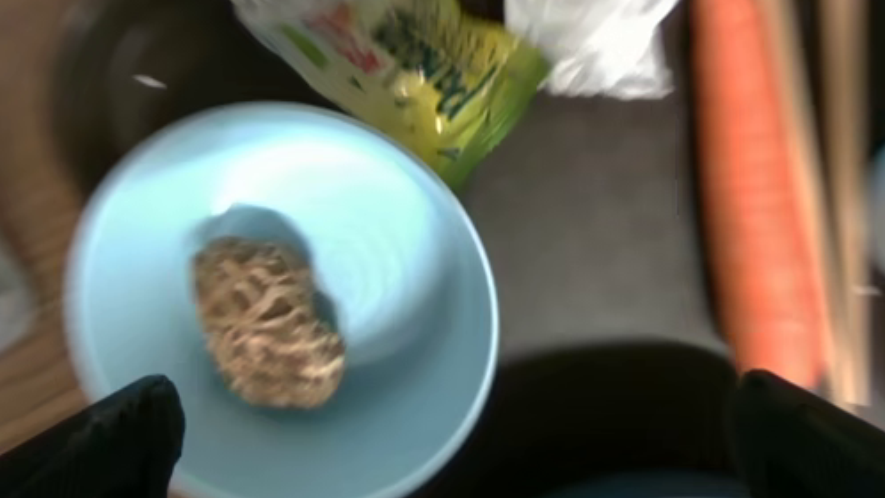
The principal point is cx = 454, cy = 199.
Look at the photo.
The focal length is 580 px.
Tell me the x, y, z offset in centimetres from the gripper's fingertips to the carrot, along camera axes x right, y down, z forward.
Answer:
[9.3, -2.0, 7.8]
